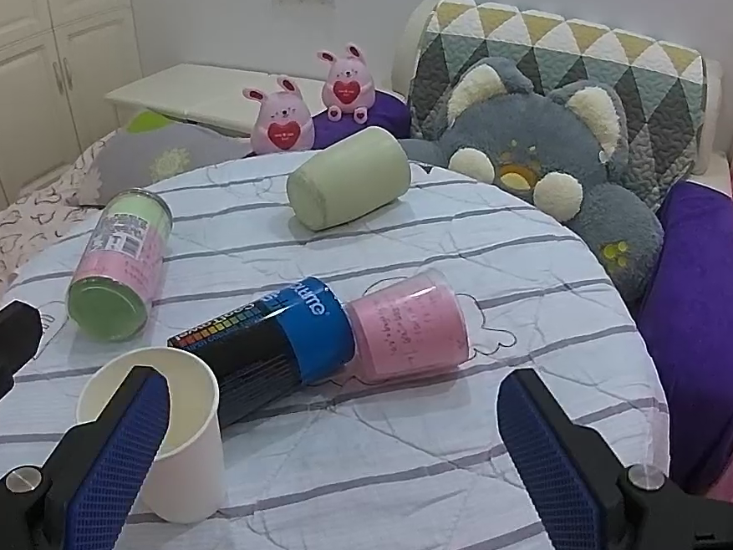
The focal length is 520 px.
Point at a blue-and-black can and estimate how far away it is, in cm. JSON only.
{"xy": [291, 338], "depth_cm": 30.1}
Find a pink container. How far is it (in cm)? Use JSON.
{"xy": [407, 327], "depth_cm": 30.8}
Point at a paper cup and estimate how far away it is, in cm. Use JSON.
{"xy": [184, 486], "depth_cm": 22.1}
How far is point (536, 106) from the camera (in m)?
0.89
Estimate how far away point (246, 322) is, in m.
0.30
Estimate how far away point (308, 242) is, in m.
0.47
